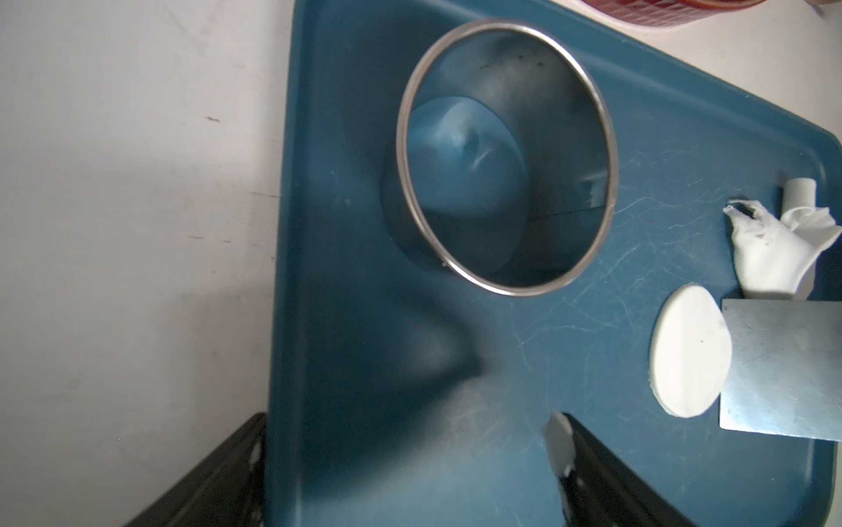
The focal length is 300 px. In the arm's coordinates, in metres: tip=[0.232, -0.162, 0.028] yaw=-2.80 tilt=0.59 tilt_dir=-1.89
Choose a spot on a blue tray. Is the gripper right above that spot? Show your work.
Blue tray: at (425, 372)
Going straight down, the gripper lands at: (401, 403)
Offset right in the image ≈ 0.010 m
Offset up in the image ≈ 0.009 m
Image right, in the arm's axes = (cos(yaw), sin(yaw)) = (cos(-2.80), sin(-2.80)) = (-0.942, -0.335)
Image up, in the arm's axes = (-sin(yaw), cos(yaw)) = (0.335, -0.942)
Move = offset right × image right + offset up × image up = 0.010 × (-0.942, -0.335) + 0.009 × (0.335, -0.942) = (-0.006, -0.012) m
Target = tip + move = (0.232, -0.162) + (-0.006, -0.012) = (0.226, -0.174) m
Length of the move = √((-0.006)² + (-0.012)²) = 0.013 m
Lined up (within 0.02 m)? 0.013 < 0.02, so yes
